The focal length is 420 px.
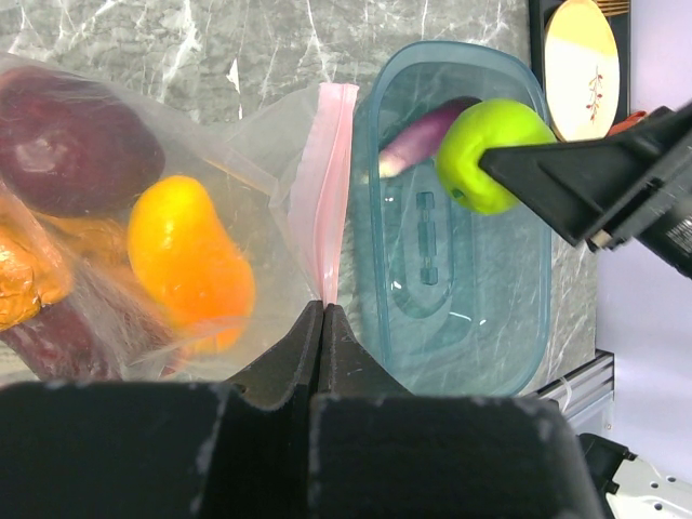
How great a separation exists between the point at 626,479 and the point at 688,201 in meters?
0.379

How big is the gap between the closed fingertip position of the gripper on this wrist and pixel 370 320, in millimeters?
305

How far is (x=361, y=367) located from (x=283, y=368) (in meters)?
0.016

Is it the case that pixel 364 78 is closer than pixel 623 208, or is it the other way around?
pixel 623 208

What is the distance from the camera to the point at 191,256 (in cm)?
24.4

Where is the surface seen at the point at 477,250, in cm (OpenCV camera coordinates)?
(16.7, -1.5, 53.2)

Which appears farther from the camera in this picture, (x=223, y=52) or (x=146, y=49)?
(x=223, y=52)

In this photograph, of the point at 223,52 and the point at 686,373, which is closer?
the point at 223,52

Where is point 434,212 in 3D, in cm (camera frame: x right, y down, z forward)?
(10.3, -5.7, 48.4)

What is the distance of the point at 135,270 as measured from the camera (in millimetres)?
238

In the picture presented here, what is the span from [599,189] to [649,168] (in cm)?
2.6

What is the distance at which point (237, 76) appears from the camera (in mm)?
348

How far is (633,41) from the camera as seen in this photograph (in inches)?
25.86

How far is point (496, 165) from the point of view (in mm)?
269

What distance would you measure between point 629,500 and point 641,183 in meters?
0.404

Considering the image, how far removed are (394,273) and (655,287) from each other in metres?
0.512

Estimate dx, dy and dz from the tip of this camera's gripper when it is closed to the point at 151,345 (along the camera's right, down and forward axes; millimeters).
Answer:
(-117, 35, 120)

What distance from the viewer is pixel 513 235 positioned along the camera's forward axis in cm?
56.9

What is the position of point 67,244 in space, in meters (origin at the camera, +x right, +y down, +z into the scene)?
(-0.160, -0.010, 0.242)

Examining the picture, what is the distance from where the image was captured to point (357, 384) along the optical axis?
3.14 inches

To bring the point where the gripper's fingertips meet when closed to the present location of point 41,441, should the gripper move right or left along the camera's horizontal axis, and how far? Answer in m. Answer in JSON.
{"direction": "left", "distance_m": 0.016}

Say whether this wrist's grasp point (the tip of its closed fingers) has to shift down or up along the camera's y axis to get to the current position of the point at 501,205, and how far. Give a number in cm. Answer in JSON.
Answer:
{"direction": "up", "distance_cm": 5.7}

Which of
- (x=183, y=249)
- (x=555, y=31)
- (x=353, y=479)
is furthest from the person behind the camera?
(x=555, y=31)

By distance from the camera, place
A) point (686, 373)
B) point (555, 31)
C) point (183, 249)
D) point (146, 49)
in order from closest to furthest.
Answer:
1. point (183, 249)
2. point (146, 49)
3. point (555, 31)
4. point (686, 373)

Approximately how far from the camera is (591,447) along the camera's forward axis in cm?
51.9

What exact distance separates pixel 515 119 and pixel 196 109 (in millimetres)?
238

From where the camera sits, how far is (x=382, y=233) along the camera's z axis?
1.464 ft
